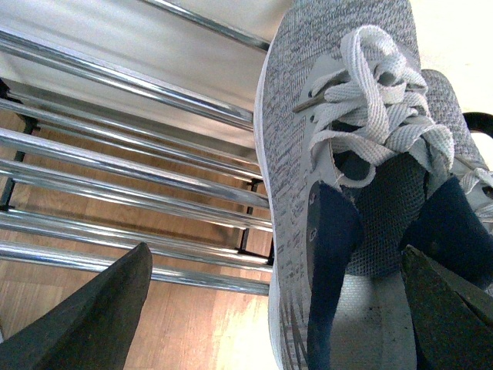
Find how much the sneaker at (x=344, y=176) is above or below the end effector axis, per the wrist camera.
Answer:
Up 1.7cm
Tell me whether the jaws would still fall short of the sneaker at (x=344, y=176) once pushed 3.9cm along their axis.
Answer:
No
How far is the sneaker at (x=344, y=176) laterally from where the fingertips are?
Answer:
Right 2.7cm
